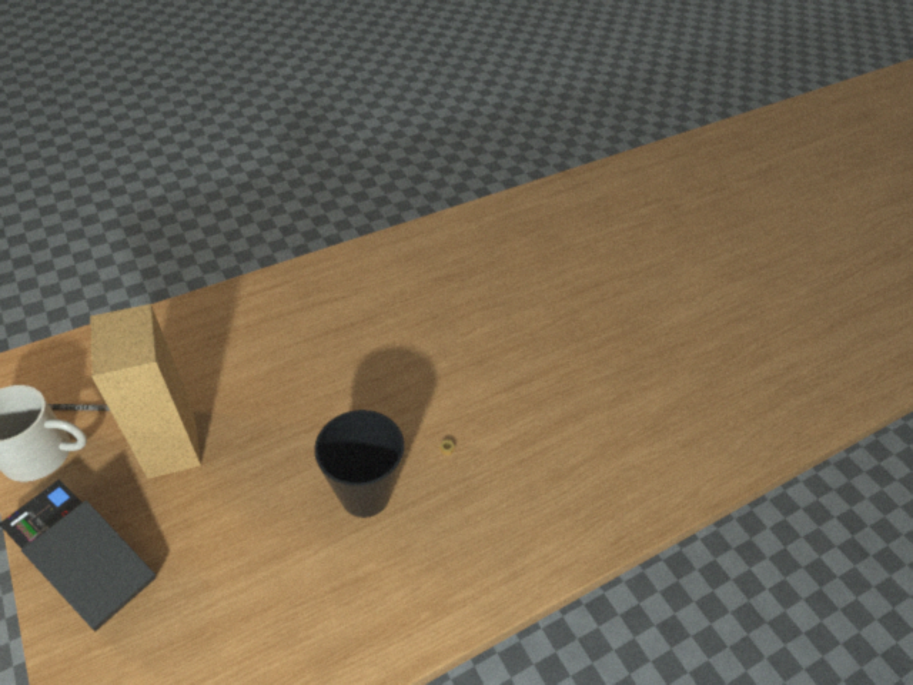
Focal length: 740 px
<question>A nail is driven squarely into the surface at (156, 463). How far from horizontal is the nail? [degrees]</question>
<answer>Roughly 0 degrees.</answer>
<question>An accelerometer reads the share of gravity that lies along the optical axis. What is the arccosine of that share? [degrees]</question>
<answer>Roughly 41 degrees.</answer>
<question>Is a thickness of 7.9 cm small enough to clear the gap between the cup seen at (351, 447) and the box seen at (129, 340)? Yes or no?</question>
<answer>Yes.</answer>
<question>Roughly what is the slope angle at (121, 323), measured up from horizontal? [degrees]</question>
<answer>Roughly 0 degrees.</answer>
